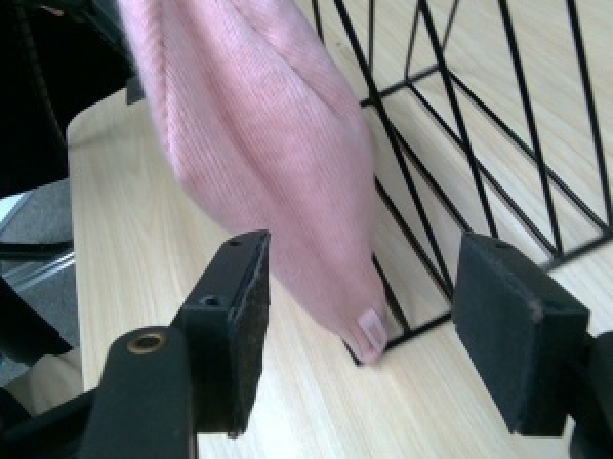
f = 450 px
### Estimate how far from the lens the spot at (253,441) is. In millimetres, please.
245 mm.

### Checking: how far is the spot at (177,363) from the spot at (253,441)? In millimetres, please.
206 mm.

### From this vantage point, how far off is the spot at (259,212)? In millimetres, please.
164 mm.

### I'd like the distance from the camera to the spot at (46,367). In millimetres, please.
441 mm.

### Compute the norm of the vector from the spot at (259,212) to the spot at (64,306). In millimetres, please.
1212 mm.

